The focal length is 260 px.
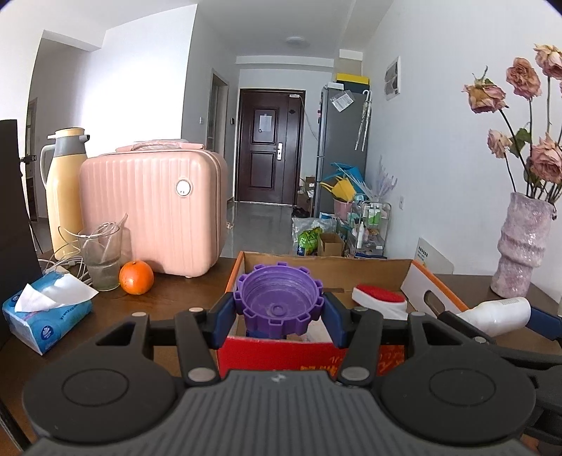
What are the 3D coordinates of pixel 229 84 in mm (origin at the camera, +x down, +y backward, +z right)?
(-2442, -3734, -810)

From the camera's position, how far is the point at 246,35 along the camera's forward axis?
2.930 m

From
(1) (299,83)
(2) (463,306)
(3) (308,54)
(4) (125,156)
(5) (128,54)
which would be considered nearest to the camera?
(2) (463,306)

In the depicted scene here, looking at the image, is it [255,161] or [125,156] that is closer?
[125,156]

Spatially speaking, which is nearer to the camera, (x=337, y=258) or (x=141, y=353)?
(x=141, y=353)

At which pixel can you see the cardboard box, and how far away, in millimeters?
[436,293], 365 millimeters

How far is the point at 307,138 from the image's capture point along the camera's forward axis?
4.403m

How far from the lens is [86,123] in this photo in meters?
2.409

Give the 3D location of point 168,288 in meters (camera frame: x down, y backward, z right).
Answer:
(0.099, -0.438, -0.201)

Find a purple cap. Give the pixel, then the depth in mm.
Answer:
[279,303], 150 mm

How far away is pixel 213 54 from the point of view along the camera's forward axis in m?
2.786

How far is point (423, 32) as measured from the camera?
115.6 cm

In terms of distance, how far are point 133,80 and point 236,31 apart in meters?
1.572

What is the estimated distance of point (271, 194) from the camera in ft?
15.619

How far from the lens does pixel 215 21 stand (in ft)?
7.909

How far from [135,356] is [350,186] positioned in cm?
259.0

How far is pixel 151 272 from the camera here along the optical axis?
416 mm

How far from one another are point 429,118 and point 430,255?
0.822 metres

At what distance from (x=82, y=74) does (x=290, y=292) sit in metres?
3.906
